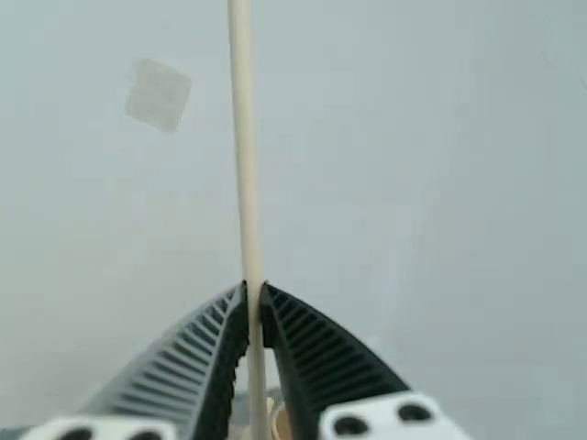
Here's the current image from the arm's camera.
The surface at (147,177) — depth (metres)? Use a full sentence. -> Judging by eye, the surface at (147,177) is 0.421 meters from the camera.
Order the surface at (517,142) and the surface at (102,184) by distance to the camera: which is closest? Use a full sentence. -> Of the surface at (517,142) and the surface at (102,184), the lower depth value goes to the surface at (102,184).
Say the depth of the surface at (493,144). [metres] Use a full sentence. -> From the lens, the surface at (493,144) is about 0.570 meters away.
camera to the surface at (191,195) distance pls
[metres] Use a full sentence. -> From the viewpoint of this photo, the surface at (191,195) is 0.445 meters away.
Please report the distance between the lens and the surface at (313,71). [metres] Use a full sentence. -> The surface at (313,71) is at a depth of 0.474 meters.
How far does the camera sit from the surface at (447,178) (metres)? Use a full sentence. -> Relative to the camera, the surface at (447,178) sits at a depth of 0.580 meters.
